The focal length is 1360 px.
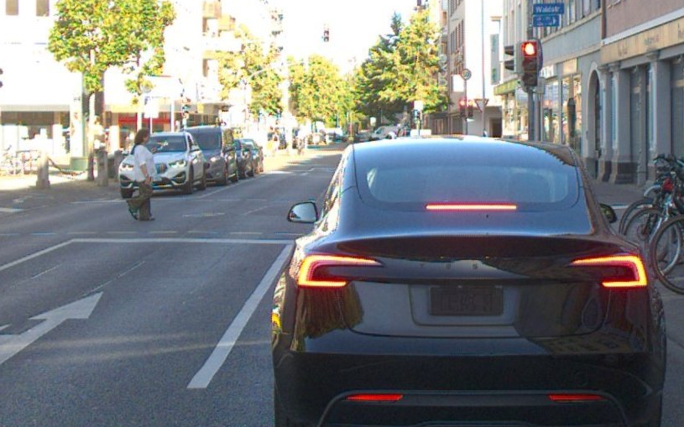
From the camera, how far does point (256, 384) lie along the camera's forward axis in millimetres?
8345

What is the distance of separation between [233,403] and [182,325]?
124 inches

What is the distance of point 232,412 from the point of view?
25.0 feet

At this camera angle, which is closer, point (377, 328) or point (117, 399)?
point (377, 328)

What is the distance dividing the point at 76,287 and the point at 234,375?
557 centimetres

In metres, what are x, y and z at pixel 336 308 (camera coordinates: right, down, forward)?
(-0.02, 0.38, 5.83)

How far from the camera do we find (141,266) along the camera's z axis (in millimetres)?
15818

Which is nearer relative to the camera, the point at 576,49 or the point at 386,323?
the point at 386,323

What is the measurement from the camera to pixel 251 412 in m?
7.66

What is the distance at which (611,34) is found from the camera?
1511 inches

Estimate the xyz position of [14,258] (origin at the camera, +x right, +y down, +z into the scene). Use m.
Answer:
(-4.06, 0.52, 17.21)

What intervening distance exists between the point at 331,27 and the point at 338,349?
5941cm

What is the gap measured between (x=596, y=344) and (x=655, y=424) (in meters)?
0.73

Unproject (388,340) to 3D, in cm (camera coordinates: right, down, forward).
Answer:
(20, 52, 590)

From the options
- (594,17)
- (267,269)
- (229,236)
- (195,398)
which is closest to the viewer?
(195,398)

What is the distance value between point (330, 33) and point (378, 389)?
5938cm

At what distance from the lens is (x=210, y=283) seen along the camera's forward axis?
45.5 feet

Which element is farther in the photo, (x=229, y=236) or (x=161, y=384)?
(x=229, y=236)

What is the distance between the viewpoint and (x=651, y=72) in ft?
106

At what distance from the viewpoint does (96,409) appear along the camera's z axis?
7624mm

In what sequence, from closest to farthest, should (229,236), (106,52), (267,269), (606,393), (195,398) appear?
1. (606,393)
2. (195,398)
3. (267,269)
4. (229,236)
5. (106,52)

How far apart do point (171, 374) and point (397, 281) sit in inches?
128

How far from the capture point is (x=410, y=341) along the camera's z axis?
5.59m
